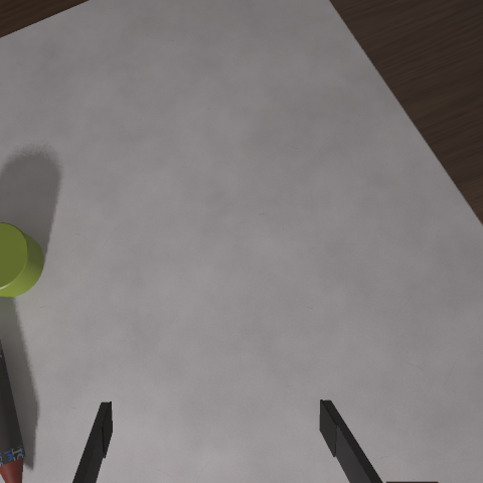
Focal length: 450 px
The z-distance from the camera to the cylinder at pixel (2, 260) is 0.298 meters.
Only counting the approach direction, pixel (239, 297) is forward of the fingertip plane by 0.134 meters.
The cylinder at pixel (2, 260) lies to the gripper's left.
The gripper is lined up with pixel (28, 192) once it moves 0.131 meters to the left and 0.073 meters up.
